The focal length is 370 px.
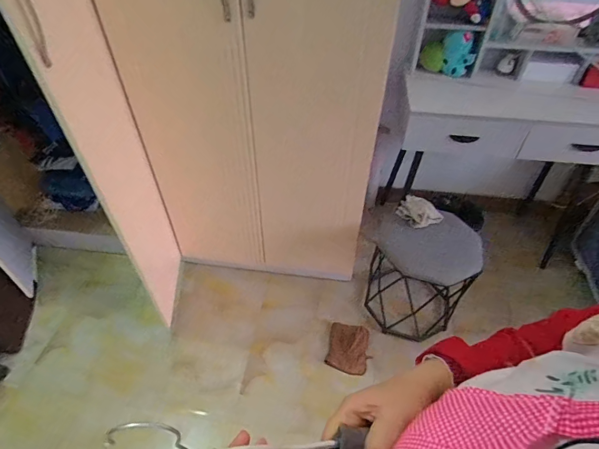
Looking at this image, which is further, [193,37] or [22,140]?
[22,140]

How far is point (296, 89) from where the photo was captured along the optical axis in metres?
1.196

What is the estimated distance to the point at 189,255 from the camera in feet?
5.591

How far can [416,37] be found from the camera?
4.554ft

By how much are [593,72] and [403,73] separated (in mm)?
702

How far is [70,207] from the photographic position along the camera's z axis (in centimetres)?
181.5

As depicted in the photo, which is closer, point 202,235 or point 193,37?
point 193,37

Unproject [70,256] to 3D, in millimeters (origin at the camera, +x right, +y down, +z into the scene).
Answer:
(-1137, 161, 1828)

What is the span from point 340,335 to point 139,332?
2.585 feet

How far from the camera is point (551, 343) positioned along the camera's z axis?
1.218 feet

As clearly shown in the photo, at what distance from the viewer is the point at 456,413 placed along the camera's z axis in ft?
0.870

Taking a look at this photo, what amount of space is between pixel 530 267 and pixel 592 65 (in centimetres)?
86.6

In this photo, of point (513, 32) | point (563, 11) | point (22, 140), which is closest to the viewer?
point (513, 32)

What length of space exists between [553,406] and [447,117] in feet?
3.970

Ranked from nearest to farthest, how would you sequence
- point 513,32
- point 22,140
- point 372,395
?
point 372,395 < point 513,32 < point 22,140

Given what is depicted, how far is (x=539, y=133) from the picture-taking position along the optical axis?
4.107 ft

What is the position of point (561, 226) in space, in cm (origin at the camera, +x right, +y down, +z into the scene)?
(117.8, 0.8, 165.5)

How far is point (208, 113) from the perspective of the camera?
50.18 inches

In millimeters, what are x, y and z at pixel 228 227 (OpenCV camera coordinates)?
(-321, 13, 1668)

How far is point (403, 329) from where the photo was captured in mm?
1471

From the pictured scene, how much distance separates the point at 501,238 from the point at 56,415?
1.951m

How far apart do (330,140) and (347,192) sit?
11.77 inches

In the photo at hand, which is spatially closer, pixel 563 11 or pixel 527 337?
pixel 527 337
